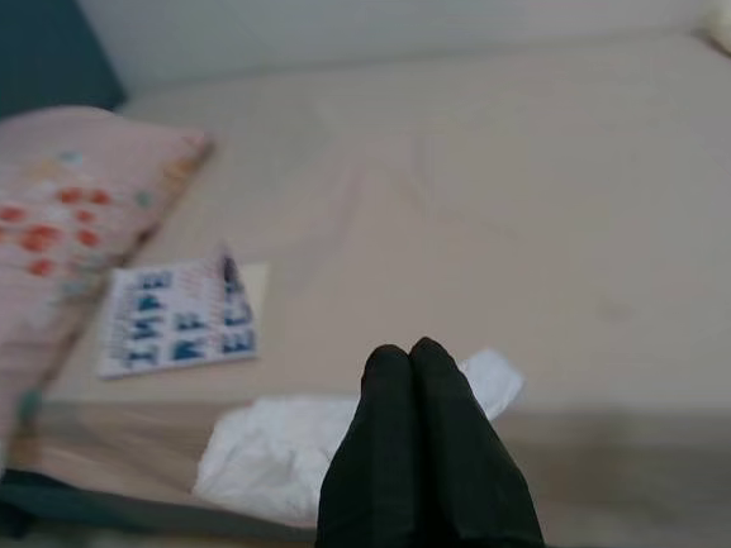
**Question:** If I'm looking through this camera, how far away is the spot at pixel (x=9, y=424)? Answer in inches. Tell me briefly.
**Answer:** The camera is separated from the spot at pixel (x=9, y=424) by 21.5 inches.

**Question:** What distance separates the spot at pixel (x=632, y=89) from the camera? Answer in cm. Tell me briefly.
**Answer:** From the viewpoint of this photo, the spot at pixel (x=632, y=89) is 82.3 centimeters away.

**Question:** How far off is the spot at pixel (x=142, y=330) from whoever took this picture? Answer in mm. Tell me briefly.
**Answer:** Seen from the camera, the spot at pixel (x=142, y=330) lies at a depth of 602 millimeters.

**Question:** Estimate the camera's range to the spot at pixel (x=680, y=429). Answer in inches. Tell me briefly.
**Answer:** The spot at pixel (x=680, y=429) appears at a camera distance of 17.0 inches.

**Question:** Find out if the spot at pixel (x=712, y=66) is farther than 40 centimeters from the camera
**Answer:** Yes.

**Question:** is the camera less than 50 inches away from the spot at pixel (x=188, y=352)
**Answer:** Yes.

